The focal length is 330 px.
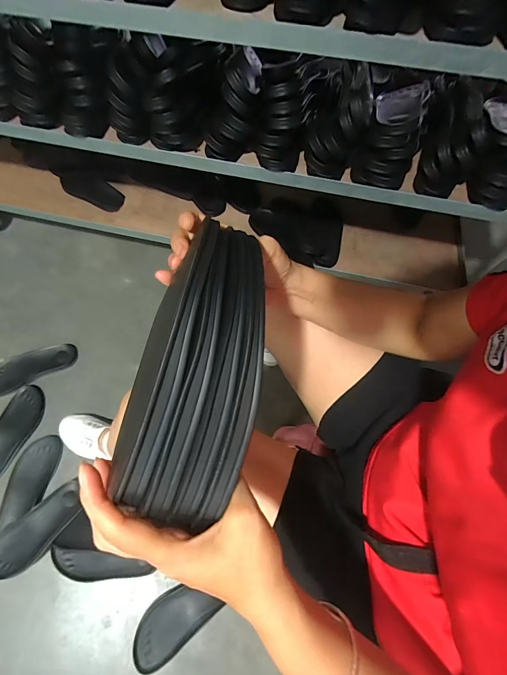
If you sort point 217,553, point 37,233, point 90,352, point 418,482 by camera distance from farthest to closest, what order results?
point 37,233 → point 90,352 → point 418,482 → point 217,553

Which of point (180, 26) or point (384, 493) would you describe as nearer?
point (384, 493)

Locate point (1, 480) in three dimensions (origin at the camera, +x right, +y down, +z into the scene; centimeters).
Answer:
(-58.9, 32.6, 74.7)

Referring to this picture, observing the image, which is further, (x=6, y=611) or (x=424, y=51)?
(x=6, y=611)

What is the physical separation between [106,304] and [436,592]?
0.929 meters

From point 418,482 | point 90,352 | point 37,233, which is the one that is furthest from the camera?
point 37,233

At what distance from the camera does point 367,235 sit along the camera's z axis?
0.928m

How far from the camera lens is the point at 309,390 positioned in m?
0.531

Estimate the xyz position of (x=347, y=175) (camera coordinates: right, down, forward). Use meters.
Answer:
(0.188, -0.334, 0.668)

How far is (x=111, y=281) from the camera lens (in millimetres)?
991

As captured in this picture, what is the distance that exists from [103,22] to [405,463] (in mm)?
715

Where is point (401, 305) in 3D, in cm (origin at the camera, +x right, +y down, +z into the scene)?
(17.2, -4.1, 40.5)

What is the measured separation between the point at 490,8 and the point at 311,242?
1.849ft

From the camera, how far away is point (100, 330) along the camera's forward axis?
0.917 m

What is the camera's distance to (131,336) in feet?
3.031

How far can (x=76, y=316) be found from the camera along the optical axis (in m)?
0.931

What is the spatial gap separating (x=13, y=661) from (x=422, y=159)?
125.8 centimetres

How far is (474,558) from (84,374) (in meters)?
0.878

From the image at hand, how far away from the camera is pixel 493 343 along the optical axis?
299mm

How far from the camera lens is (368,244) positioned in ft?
3.004

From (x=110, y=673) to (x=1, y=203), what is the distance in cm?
113.3

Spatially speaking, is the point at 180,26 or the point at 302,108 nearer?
the point at 180,26

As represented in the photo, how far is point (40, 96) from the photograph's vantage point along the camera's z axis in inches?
22.62
